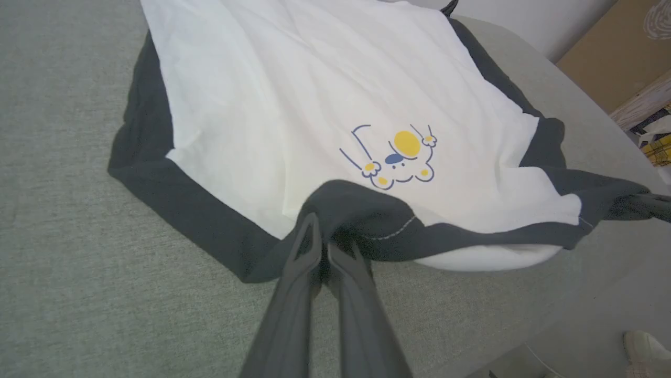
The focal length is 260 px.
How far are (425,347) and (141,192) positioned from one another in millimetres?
189

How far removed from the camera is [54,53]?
17.5 centimetres

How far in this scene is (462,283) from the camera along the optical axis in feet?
0.59

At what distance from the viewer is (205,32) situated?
0.699 ft

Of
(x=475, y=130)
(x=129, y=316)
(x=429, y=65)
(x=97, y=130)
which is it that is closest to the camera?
(x=129, y=316)

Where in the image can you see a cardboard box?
[618, 48]

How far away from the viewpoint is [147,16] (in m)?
0.22

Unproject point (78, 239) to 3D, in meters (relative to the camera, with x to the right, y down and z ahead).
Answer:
(-0.127, 0.028, 0.124)

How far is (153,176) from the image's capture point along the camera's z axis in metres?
0.14

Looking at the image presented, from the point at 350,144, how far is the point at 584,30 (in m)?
1.12

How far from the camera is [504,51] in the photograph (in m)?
0.39

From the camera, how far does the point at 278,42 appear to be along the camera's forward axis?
225 millimetres

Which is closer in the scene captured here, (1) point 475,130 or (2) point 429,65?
(1) point 475,130

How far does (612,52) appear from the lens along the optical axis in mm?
668

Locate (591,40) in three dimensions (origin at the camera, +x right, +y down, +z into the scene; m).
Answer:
(0.756, -0.417, 0.707)

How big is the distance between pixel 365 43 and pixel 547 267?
26.9 centimetres

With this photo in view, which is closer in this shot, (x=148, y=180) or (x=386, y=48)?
(x=148, y=180)

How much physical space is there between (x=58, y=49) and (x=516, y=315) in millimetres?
391
